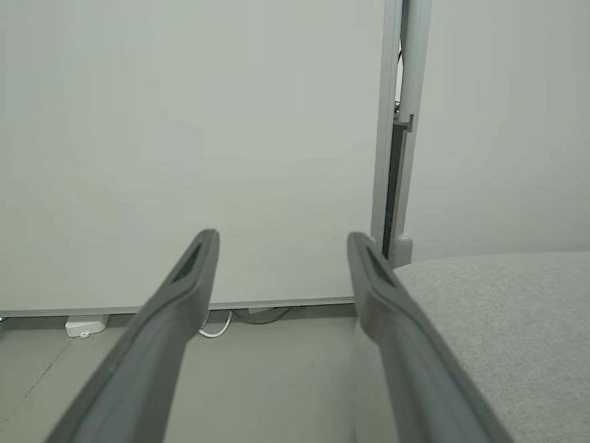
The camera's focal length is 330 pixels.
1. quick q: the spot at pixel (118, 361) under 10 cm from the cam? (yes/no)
yes
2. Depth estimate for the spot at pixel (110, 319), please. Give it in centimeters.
87.6
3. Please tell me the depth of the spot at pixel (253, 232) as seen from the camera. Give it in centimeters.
71.9
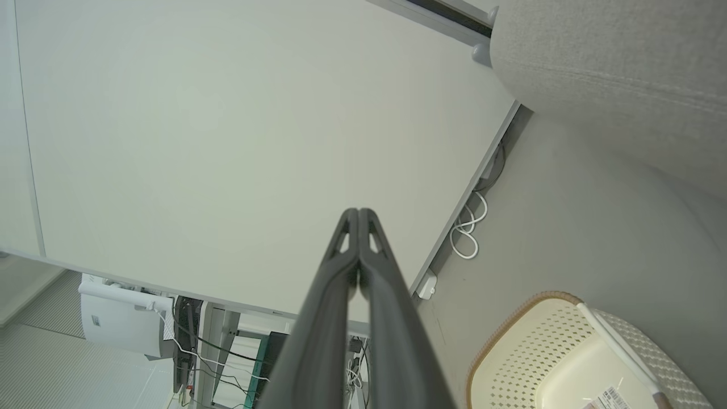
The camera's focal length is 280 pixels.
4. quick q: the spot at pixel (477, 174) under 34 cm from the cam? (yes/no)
no
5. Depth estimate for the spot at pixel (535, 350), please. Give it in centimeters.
48.0
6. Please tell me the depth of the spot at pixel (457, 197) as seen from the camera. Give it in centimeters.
82.2
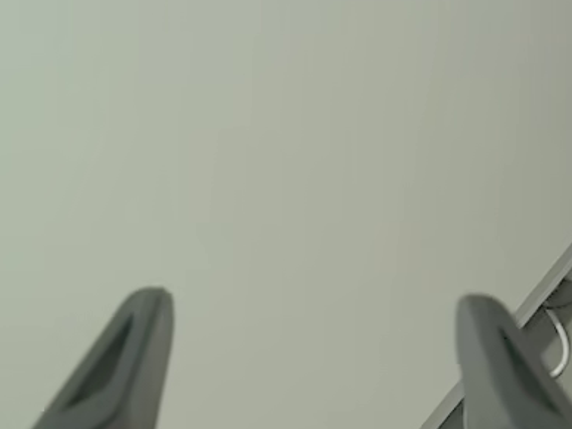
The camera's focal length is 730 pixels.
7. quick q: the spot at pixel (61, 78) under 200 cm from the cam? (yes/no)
yes
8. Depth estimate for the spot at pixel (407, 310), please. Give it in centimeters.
82.8
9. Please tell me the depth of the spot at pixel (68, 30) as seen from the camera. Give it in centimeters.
70.1
